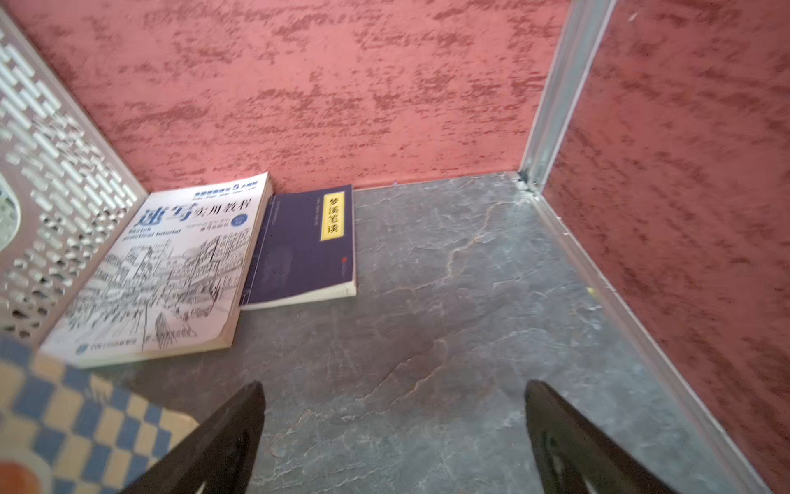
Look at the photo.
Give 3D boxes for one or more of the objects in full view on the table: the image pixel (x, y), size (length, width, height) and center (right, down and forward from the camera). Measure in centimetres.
- dark blue book: [304, 250], [17.4, 12.6, 1.6], [-11.6, -0.9, 36.1] cm

